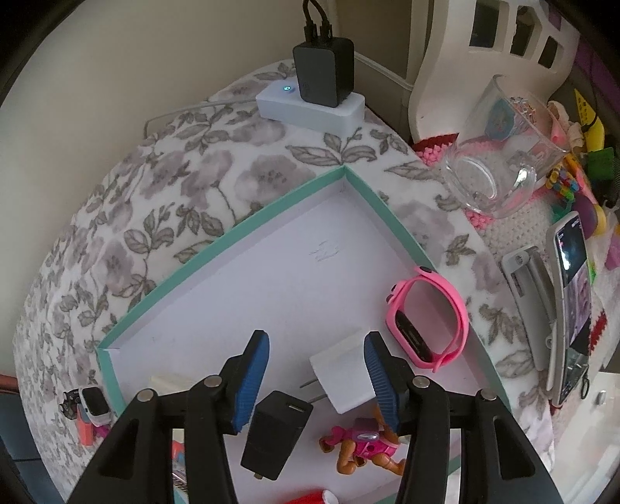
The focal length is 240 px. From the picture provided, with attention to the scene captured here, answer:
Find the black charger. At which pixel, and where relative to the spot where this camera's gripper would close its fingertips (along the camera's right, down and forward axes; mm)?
[277,442], offset (-22, 61, -18)

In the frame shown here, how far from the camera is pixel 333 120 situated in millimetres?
196

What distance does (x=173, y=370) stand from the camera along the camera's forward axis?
0.563ft

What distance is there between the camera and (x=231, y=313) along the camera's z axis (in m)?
0.177

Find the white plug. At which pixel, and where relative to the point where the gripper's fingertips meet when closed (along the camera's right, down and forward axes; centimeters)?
(343, 376), offset (1.6, 2.4, 0.1)

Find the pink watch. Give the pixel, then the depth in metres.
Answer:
(428,322), 0.156 metres

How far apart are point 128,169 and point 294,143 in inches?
10.62

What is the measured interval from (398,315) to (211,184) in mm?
210

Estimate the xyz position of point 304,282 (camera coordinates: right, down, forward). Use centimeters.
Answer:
(-0.7, 0.7, 17.6)

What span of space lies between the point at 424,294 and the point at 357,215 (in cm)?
8.0

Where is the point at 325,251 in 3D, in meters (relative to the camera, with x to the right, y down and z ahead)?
(0.008, -0.016, 0.180)

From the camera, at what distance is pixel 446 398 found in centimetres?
6.1

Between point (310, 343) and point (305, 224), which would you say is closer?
point (310, 343)

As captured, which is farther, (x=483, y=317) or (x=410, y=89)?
(x=410, y=89)

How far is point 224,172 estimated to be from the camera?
0.716 feet

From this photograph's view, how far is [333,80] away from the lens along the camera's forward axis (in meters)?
0.154

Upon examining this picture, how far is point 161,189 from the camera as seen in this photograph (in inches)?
8.99

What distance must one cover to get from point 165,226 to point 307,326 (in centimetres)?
18.0

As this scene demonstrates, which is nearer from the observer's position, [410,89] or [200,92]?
[410,89]

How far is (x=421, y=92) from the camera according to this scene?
0.156 meters
